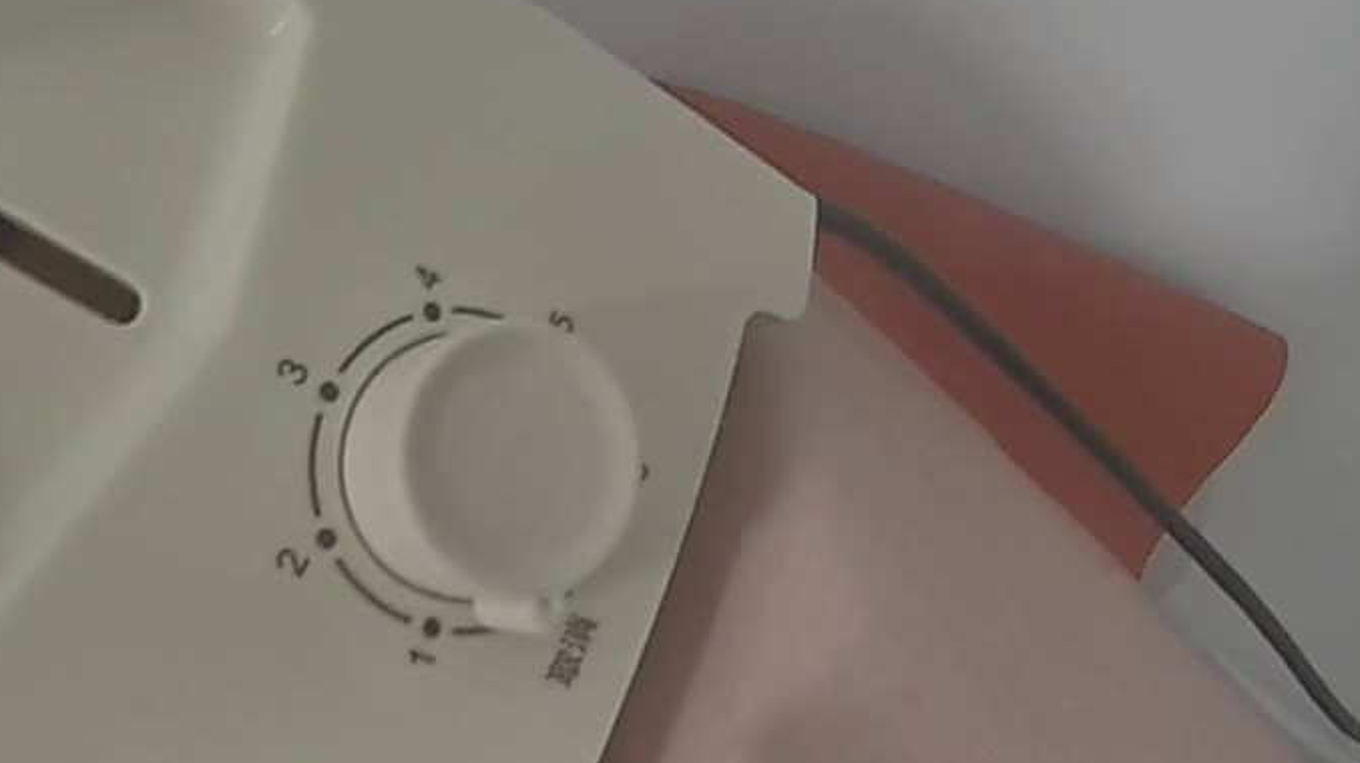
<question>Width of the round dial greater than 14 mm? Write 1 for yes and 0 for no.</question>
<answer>1</answer>
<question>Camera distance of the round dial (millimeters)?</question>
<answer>Maybe 105 mm.</answer>
